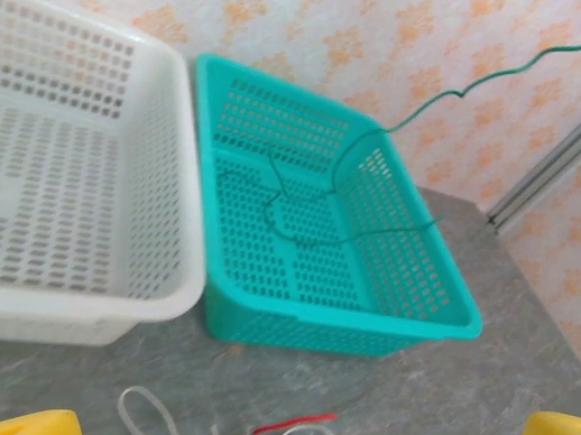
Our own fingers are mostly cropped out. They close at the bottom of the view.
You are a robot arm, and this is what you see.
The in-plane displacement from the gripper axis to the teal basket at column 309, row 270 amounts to 8 mm right and 145 mm down.
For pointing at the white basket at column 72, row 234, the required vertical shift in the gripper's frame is down.
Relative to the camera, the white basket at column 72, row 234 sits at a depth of 376 mm.
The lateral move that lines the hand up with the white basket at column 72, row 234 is 197 mm left.
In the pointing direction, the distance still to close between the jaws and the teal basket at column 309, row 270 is 375 mm.
